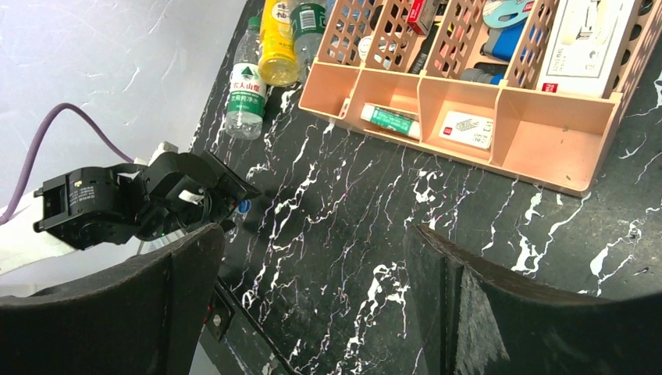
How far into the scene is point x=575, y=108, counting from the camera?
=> 27.7 centimeters.
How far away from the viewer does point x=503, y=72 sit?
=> 36.9 centimeters.
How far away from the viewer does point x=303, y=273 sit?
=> 51.8 centimeters.
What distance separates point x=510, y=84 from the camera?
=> 30.5 centimeters.
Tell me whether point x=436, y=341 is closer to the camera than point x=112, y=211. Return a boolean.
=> True
